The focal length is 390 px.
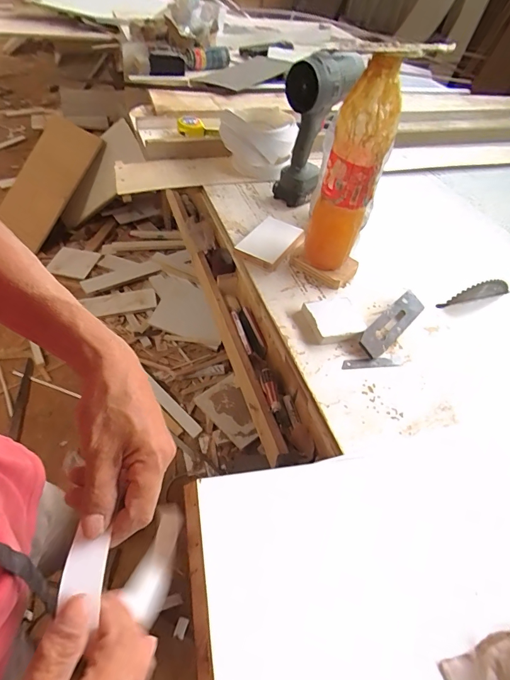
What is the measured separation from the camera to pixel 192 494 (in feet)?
1.283

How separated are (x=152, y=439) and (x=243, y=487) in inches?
7.22

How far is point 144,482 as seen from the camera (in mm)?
252

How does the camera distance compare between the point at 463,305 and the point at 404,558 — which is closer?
the point at 404,558

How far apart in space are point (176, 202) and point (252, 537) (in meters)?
1.022

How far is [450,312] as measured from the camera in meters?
0.682

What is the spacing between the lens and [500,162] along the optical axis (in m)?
1.167

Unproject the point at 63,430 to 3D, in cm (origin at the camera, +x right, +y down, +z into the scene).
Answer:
(-64.0, 30.4, 128.3)

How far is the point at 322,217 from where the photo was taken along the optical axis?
63.5 cm

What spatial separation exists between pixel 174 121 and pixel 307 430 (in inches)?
32.28

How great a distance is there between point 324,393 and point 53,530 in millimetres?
470

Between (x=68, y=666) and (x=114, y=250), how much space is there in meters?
1.809

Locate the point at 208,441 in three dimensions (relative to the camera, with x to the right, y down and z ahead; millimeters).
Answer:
(-155, 334, 1272)

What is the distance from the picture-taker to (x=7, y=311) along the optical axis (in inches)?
11.55

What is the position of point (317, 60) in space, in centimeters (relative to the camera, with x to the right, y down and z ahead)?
(10.1, -46.0, 66.0)

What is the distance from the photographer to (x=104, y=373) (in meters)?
0.267

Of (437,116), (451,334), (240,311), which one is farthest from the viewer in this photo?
(437,116)

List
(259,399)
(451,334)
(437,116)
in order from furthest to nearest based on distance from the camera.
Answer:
(437,116), (259,399), (451,334)

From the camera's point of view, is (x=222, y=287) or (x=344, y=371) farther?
(x=222, y=287)

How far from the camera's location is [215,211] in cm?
80.8

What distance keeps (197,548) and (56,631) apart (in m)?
0.164

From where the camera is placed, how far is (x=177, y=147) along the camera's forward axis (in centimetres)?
96.3

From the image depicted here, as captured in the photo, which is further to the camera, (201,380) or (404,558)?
(201,380)
